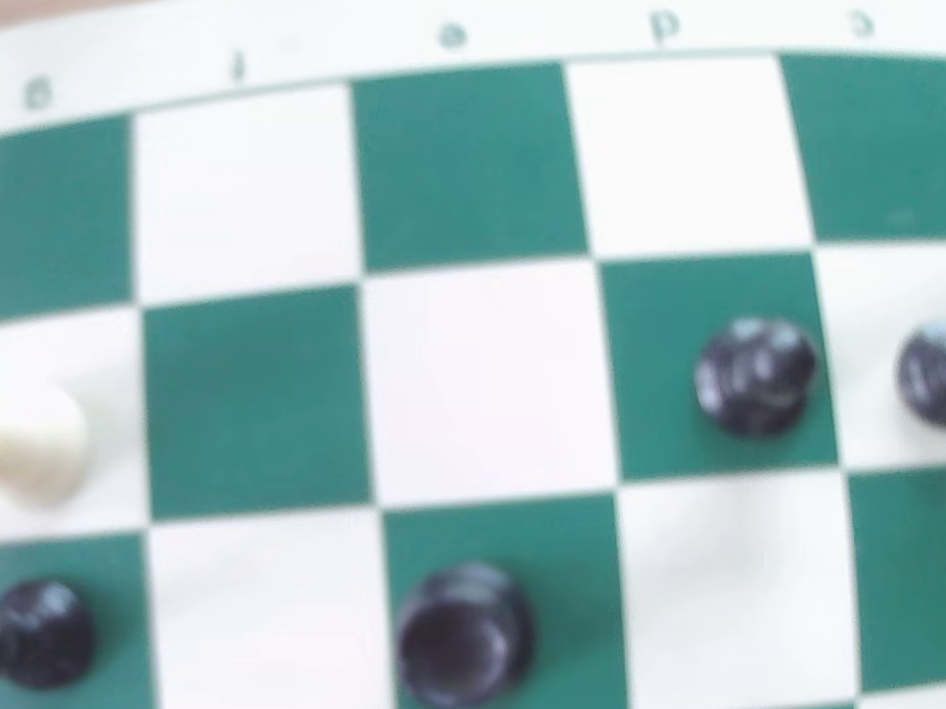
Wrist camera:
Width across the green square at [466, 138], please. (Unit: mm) 36 millimetres
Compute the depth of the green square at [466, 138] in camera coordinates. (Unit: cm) 19 centimetres
